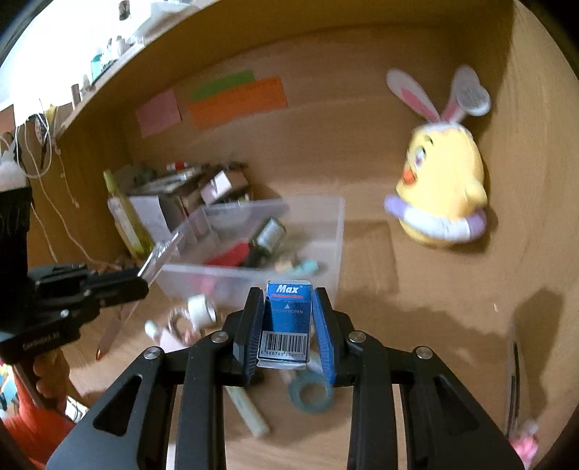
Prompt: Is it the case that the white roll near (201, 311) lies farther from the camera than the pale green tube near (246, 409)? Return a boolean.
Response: true

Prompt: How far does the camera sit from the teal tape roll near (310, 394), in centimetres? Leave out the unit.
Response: 17.0

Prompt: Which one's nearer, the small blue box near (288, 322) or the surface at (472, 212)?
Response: small blue box near (288, 322)

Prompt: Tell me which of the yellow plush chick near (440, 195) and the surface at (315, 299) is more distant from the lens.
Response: yellow plush chick near (440, 195)

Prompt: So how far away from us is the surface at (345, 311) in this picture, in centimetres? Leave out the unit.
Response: 24.3

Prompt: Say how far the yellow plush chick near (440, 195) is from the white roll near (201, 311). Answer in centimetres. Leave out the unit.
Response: 32.1

